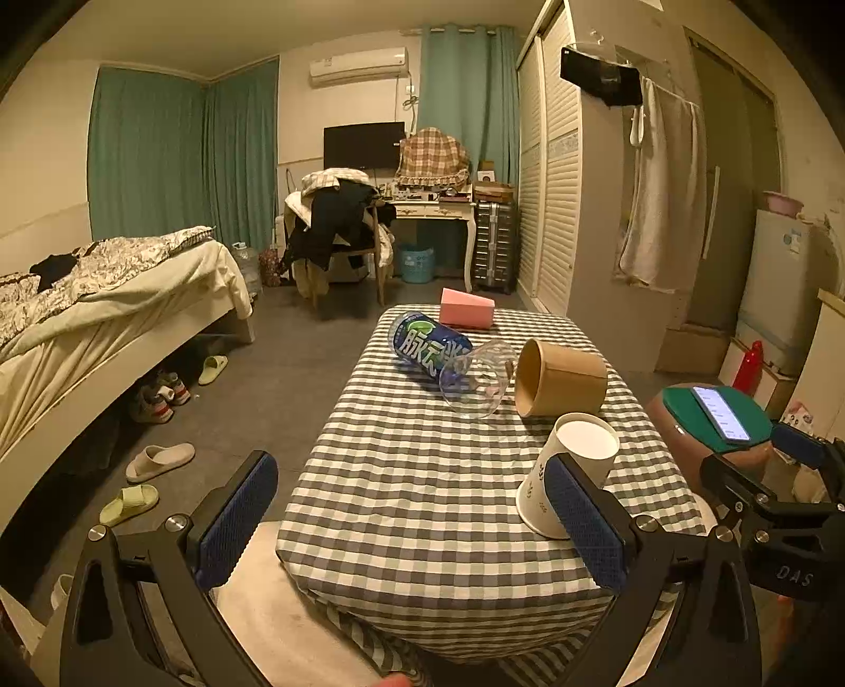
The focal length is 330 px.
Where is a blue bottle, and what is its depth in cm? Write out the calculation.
Location: (425, 346)
Opposite edges: (414, 366), (440, 324)
Apparent size = sqrt((440 - 414)^2 + (366 - 324)^2) = 49 px
Actual size ≈ 6.2 cm
Depth = focal length * actual size / apparent size = 330 * 6.2 / 49 = 41.8 cm
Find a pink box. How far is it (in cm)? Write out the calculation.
Location: (466, 309)
Opposite edges: (439, 306), (494, 312)
Apparent size = sqrt((494 - 439)^2 + (312 - 306)^2) = 55 px
Actual size ≈ 9.6 cm
Depth = focal length * actual size / apparent size = 330 * 9.6 / 55 = 57.6 cm
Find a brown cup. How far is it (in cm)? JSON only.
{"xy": [561, 378], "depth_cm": 29.8}
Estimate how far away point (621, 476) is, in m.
0.250
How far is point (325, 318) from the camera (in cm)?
197.2
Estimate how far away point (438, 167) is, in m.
2.234
